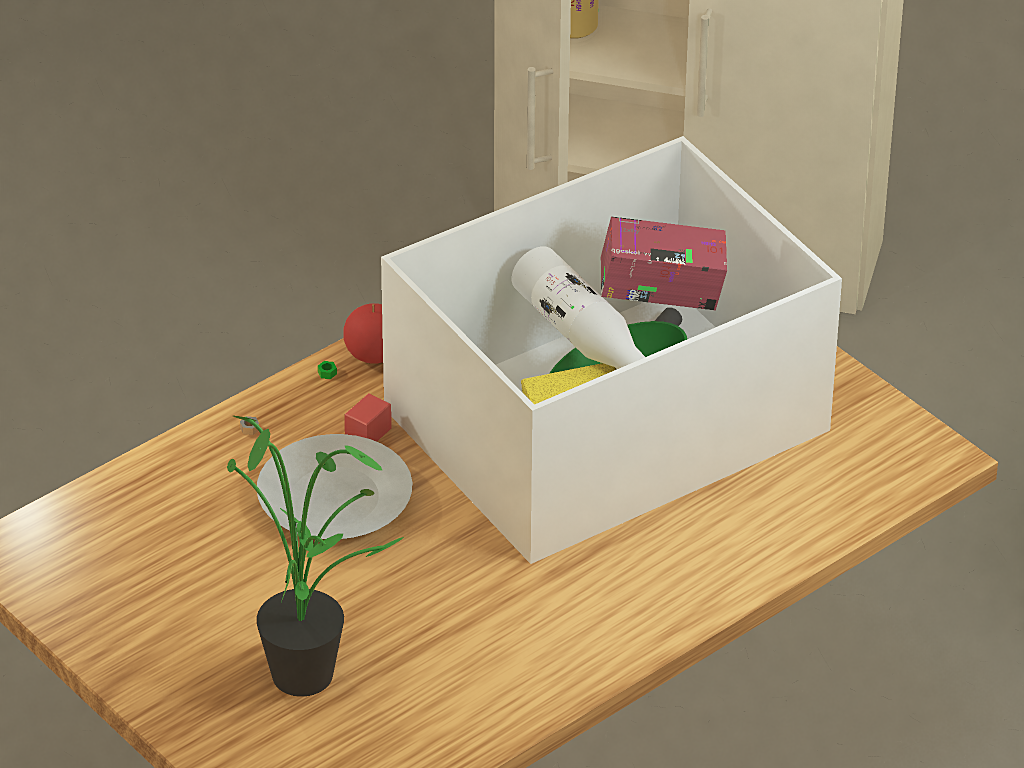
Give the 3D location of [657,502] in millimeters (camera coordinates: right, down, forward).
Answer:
(159, 129, 4322)

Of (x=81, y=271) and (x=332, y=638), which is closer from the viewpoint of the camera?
(x=332, y=638)

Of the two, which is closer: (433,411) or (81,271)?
(433,411)

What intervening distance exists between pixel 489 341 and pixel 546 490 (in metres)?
0.321

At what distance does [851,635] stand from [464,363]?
1230 mm

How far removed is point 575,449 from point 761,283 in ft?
1.191

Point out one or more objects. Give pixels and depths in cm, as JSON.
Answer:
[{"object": "nut", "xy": [327, 370], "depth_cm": 448.0}, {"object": "box", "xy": [663, 263], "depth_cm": 429.8}]

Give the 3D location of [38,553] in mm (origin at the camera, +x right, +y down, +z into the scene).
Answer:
(-510, 183, 4266)

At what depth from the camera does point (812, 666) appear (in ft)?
17.179

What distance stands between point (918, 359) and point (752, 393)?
1.439 meters

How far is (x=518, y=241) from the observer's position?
14.447 feet

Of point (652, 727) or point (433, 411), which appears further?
point (652, 727)

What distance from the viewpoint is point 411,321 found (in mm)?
4296

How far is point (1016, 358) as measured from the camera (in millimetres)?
5711

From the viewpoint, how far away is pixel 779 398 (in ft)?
14.233

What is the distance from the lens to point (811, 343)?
4314 mm

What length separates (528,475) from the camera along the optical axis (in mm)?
4180

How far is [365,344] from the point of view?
446.5 centimetres
